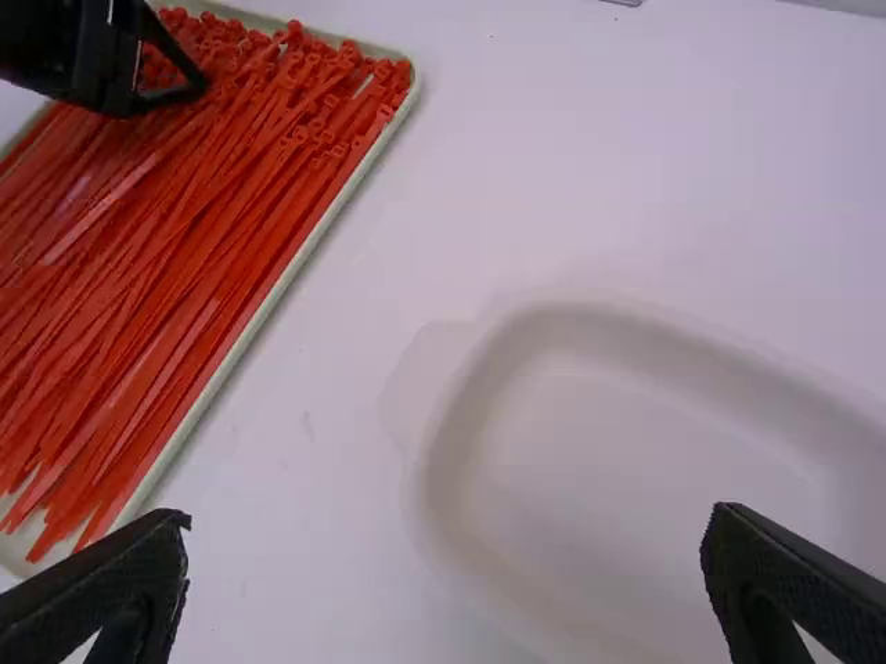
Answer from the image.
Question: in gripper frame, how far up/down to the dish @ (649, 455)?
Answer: down by 0.084 m

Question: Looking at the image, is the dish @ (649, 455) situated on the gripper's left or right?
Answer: right

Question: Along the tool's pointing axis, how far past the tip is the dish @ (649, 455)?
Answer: 0.129 m

